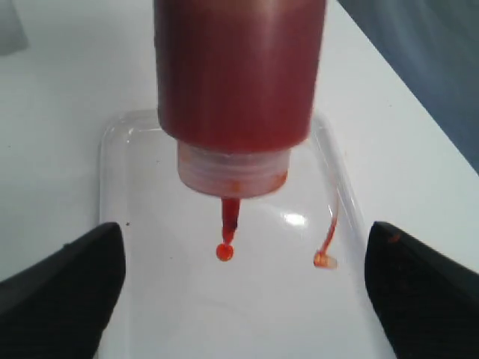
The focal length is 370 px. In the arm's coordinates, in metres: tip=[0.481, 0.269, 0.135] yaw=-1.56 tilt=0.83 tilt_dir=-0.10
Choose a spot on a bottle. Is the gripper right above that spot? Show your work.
Bottle: pixel (239, 67)
Spot straight below the gripper: (209, 311)
Offset right in the picture ≈ -0.006 m (measured in the arm's xy plane; from this camera angle, the point appears right of the landing spot)
Offset up in the picture ≈ 0.055 m
Picture right, in the arm's axes = (cos(yaw), sin(yaw)) = (cos(-1.56), sin(-1.56)) = (0.011, -1.000)
Picture up, in the arm's axes = (-sin(yaw), cos(yaw)) = (1.000, 0.011)
Move = offset right × picture right + offset up × picture up = -0.006 × (0.011, -1.000) + 0.055 × (1.000, 0.011) = (0.055, 0.007) m
New position = tip + move = (0.481, 0.269) + (0.055, 0.007) = (0.536, 0.276) m
Distance to move = √(0.055² + 0.007²) = 0.055 m
Lined up (within 0.02 m)? 0.055 ≥ 0.02, so no
